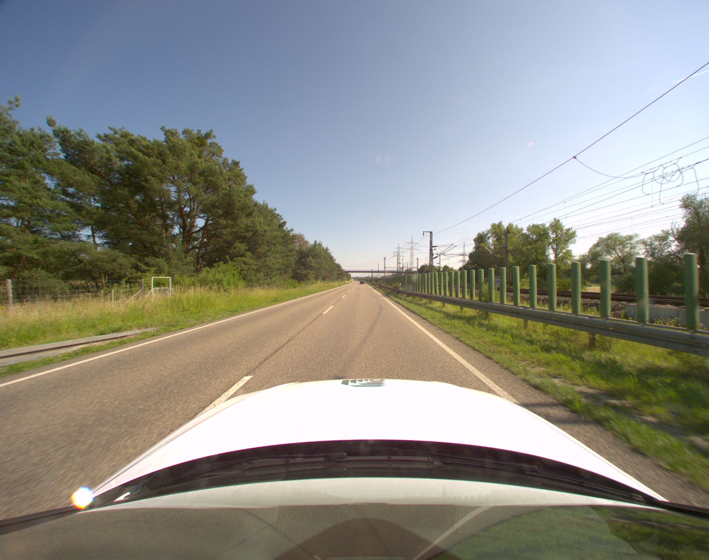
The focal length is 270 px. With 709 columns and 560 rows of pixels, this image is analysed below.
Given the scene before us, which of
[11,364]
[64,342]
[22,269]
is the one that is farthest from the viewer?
[22,269]

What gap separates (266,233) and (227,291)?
13162mm

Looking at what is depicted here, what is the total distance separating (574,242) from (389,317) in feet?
215

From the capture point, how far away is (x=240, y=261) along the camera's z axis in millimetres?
28031

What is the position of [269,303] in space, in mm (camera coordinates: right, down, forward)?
(-6374, 1749, 18771)

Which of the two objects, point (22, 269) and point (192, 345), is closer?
point (192, 345)

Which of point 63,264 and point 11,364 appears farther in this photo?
point 63,264

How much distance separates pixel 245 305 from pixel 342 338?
12.1m

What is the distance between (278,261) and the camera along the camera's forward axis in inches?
1355

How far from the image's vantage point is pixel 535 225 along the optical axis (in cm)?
5736

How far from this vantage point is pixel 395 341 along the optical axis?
21.5 ft

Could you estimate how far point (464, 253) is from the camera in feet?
152

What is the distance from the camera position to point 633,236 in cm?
4405

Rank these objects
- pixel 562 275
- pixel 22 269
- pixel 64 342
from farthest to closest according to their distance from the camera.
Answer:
pixel 562 275
pixel 22 269
pixel 64 342

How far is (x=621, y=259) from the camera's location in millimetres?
45575

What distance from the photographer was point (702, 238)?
111ft

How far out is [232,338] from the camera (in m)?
7.28

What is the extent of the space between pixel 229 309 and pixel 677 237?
65219 millimetres

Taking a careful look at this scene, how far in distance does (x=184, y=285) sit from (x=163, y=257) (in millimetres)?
8447

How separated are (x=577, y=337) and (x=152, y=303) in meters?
15.1

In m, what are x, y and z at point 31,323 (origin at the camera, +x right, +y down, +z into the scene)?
(-8.64, 1.18, 6.99)

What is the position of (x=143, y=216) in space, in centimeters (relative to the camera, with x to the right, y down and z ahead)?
(-1913, -537, 2349)
